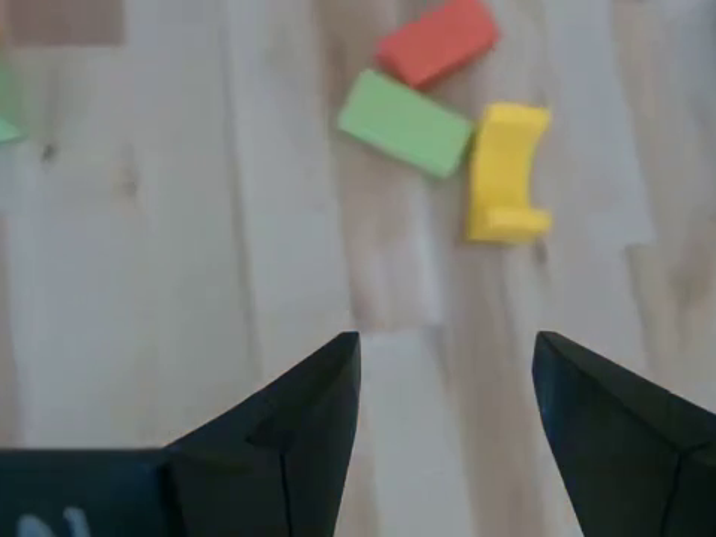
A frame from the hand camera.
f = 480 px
Quick one: lateral offset from the jaws to the yellow block seen at (506, 170) in centimetres? Answer in JSON. Positive means right. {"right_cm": 3.9}
How do I get my jaws over to the green block seen at (404, 123)? Need all three directions. Use centimetres. Answer in JSON. Use signs: + is right and up and forward. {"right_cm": -1.1, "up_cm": 4.1, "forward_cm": 14.6}
Along the gripper's pointing direction, would the yellow block seen at (506, 170) lie beyond a 6 cm advance? Answer in JSON. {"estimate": true}
To center the gripper's aim on the yellow block seen at (506, 170), which vertical direction in the camera picture? Answer in JSON. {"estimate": "up"}
